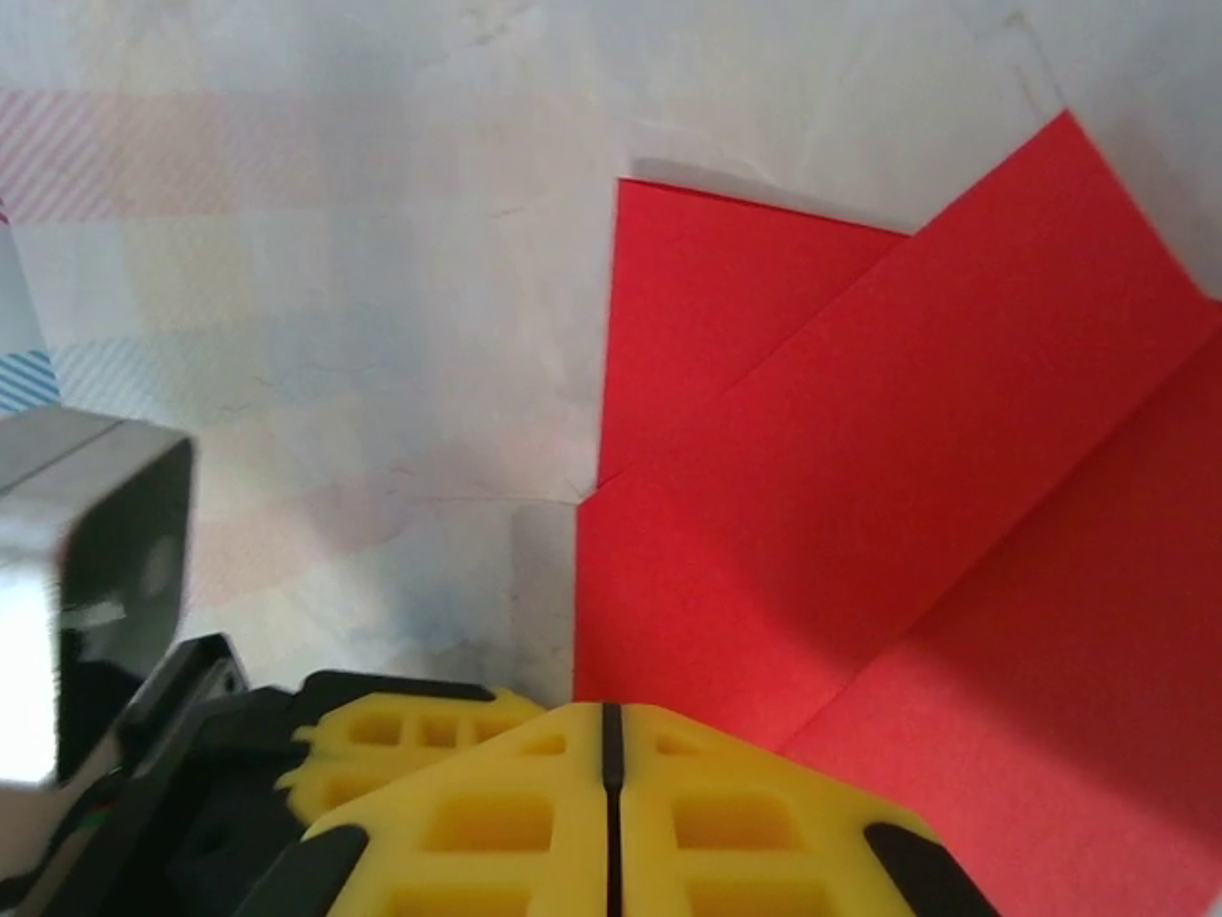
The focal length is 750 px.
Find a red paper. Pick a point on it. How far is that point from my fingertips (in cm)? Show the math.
Where the fingertips would meet: pixel (613, 744), depth ≈ 9.3 cm
Red paper: pixel (757, 554), depth ≈ 10.9 cm
Forward = object depth − fingertip depth = 10.9 − 9.3 = 1.6 cm
Right of the fingertips ≈ 2.1 cm
Down from the fingertips ≈ -2.1 cm
Distance = √(forward² + right² + down²) = √(1.6² + 2.1² + (-2.1)²) = 3.4 cm
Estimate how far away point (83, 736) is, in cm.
11.1
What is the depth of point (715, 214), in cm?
9.9
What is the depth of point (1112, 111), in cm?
6.7
